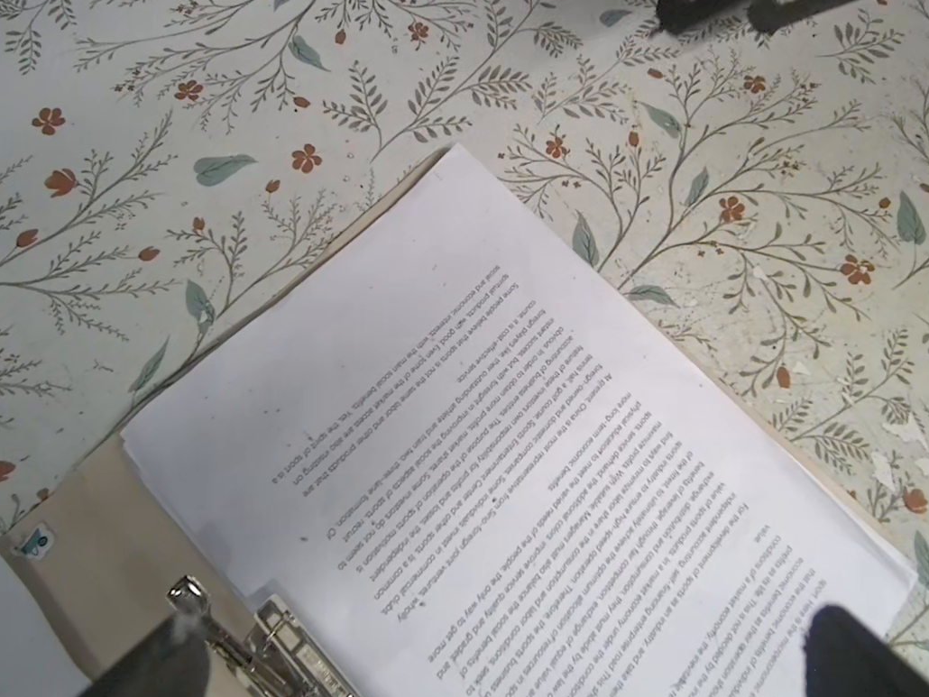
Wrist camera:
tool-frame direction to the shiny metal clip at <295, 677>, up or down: down
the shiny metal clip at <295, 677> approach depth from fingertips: 9.1cm
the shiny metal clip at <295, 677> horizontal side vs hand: left
